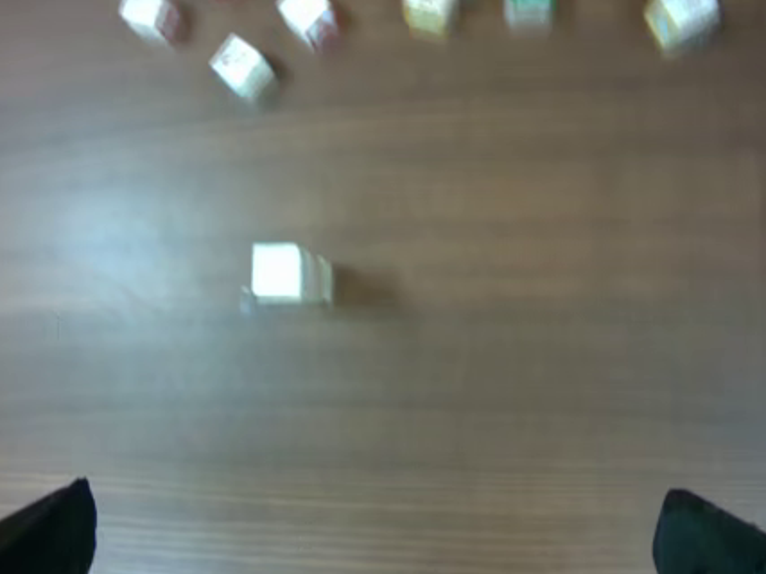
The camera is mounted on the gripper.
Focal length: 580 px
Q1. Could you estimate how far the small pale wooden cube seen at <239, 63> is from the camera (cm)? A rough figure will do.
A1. about 44 cm

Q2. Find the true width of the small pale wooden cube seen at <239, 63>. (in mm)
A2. about 33 mm

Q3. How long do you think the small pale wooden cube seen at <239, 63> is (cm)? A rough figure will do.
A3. about 5 cm

